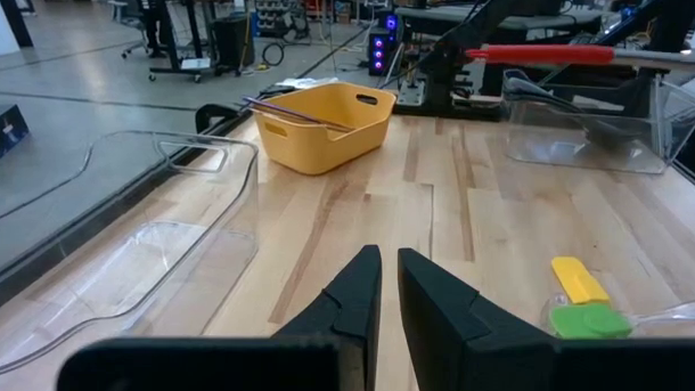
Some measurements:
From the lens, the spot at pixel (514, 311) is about 31.8 centimeters away.
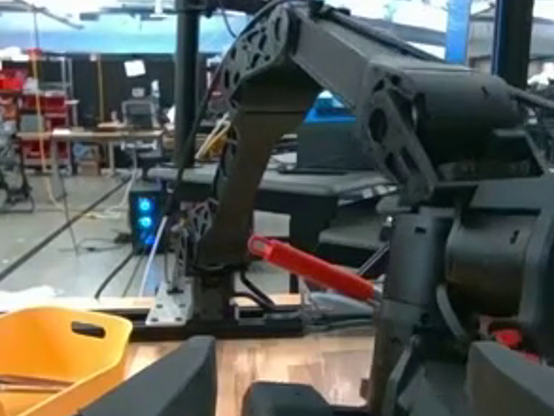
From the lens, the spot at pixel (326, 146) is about 121.5 centimeters away.
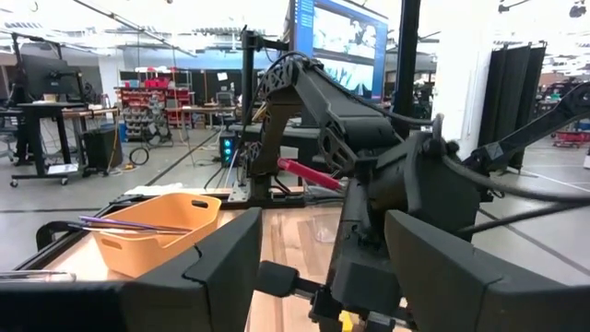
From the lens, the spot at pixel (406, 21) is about 66.6 centimeters away.
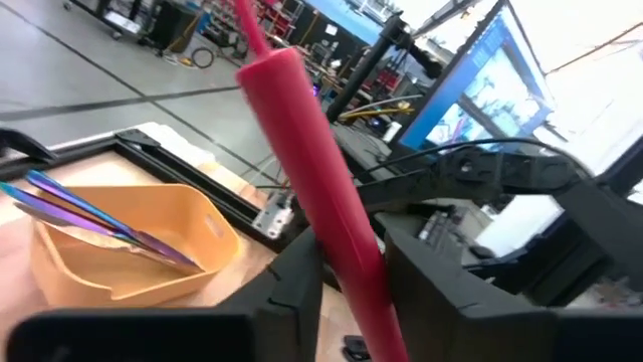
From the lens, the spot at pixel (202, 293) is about 45.3 centimeters away.
